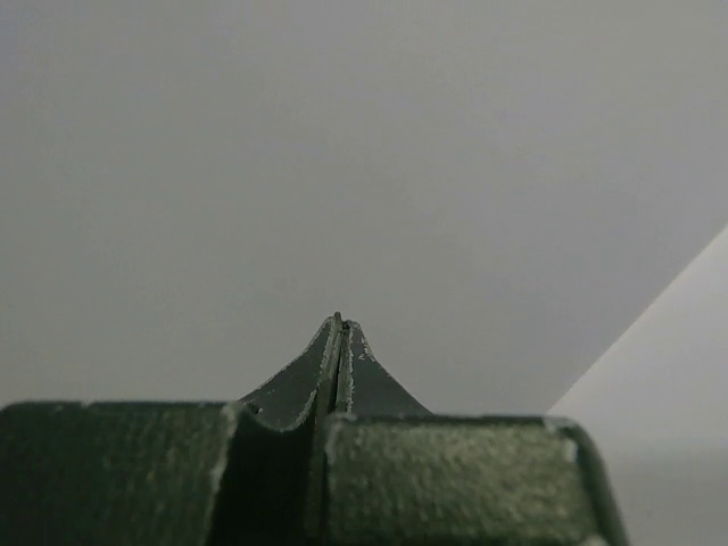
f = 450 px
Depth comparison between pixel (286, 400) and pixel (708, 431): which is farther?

pixel (708, 431)

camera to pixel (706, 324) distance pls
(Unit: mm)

774

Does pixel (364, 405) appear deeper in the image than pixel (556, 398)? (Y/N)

N

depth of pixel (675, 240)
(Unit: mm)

733

